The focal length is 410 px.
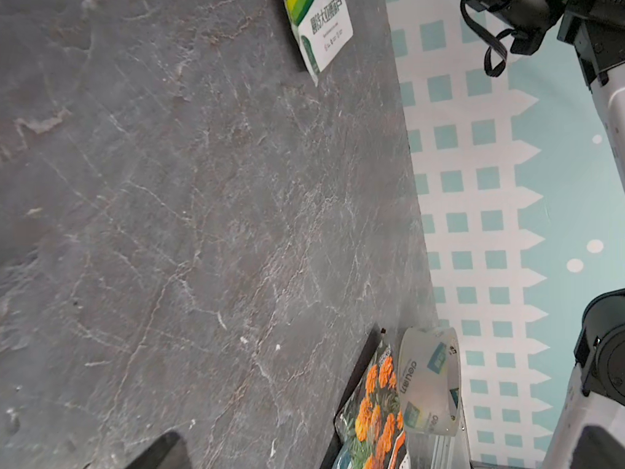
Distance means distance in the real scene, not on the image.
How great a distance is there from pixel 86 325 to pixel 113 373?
1.8 cm

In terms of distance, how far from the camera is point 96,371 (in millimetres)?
142

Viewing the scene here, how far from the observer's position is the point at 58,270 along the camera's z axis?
134mm

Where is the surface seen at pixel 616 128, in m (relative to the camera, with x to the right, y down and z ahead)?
(0.219, -0.072, 0.263)

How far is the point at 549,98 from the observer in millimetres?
457

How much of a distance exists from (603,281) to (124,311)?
1.962 feet

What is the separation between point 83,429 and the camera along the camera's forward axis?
0.138 m

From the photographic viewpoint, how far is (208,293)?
0.616 ft

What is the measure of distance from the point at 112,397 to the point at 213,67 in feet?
0.436

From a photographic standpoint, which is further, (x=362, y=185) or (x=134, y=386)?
(x=362, y=185)

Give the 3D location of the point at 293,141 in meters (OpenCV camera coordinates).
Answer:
(-0.009, -0.054, 0.256)

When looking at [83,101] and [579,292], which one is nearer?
[83,101]

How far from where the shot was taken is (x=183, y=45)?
0.181 meters

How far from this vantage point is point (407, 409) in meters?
0.395

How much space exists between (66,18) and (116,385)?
0.110 metres

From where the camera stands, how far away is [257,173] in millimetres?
223

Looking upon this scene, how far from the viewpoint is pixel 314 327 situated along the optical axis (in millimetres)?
268

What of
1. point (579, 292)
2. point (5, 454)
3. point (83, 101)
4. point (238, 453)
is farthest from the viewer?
point (579, 292)

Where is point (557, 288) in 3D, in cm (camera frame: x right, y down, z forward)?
(36.0, 7.4, 55.3)

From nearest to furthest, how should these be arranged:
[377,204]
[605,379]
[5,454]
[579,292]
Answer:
[5,454], [605,379], [377,204], [579,292]

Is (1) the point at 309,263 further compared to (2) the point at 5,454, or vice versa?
(1) the point at 309,263

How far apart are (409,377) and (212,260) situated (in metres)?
0.279

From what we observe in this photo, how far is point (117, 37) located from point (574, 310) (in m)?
0.629
